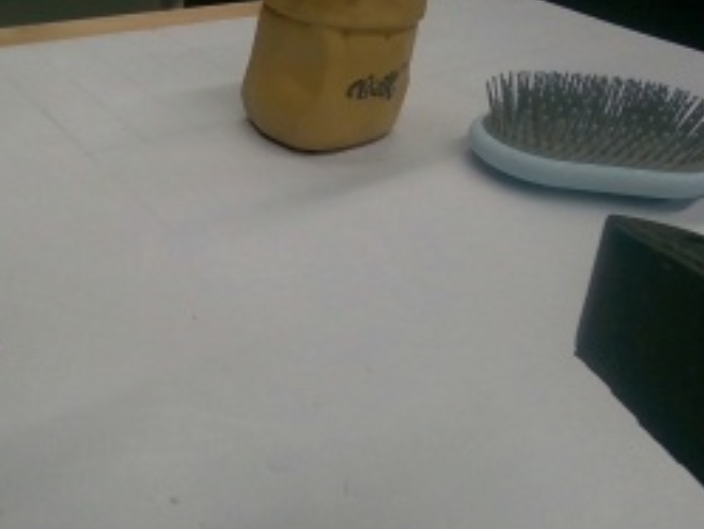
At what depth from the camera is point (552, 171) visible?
11.77 inches

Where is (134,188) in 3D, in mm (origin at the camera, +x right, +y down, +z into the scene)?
(-91, -32, 246)

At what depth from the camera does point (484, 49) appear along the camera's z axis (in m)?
0.49

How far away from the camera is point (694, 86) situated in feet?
1.60

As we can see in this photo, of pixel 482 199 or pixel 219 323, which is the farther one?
pixel 482 199

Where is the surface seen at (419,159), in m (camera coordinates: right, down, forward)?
(0.032, -0.052, 0.315)

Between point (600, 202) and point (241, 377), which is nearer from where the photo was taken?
point (241, 377)

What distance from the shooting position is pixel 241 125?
0.31 metres

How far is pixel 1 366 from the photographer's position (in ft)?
0.52

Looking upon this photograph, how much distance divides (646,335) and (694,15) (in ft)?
3.85

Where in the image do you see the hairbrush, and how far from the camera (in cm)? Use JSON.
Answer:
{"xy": [597, 148], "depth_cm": 30.4}

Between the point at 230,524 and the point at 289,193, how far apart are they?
15.7 cm

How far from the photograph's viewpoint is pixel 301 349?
0.19 meters

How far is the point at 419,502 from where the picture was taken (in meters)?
0.16

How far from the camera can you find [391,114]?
0.32 metres

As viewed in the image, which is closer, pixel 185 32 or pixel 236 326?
pixel 236 326

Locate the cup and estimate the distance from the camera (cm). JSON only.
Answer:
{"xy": [335, 55], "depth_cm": 27.2}

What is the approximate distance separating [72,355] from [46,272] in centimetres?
4.1

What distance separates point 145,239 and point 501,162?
173 mm
